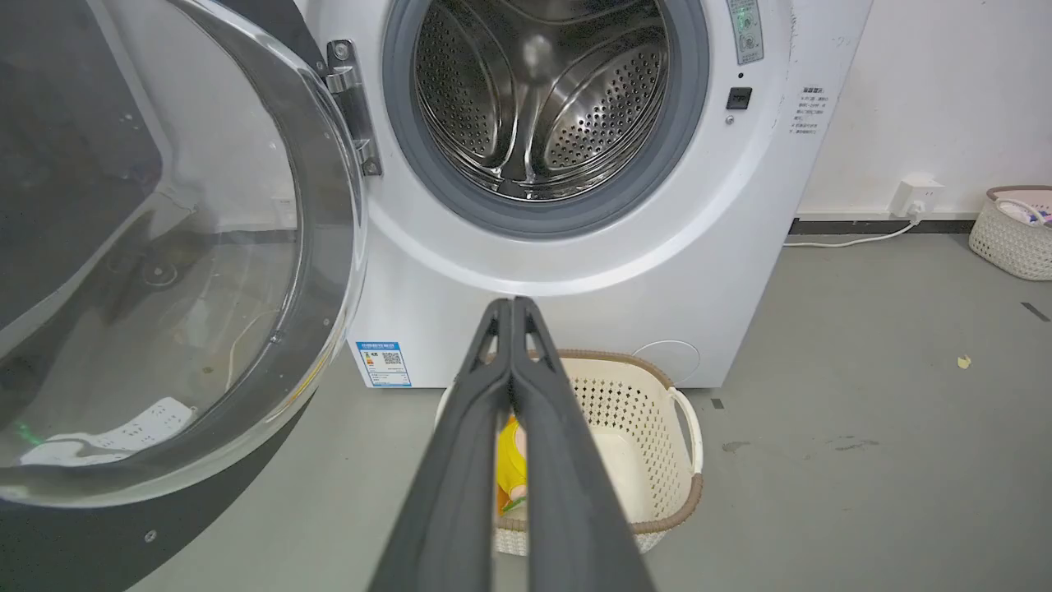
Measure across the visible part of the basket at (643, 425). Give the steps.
True size ≈ 22.9 cm
Opposite edges: (614, 353), (683, 521)
Size in pixels = sqrt((683 - 614)^2 + (521 - 353)^2) = 182 px
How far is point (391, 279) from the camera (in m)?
0.551
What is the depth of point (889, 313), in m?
0.831
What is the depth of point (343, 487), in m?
0.597
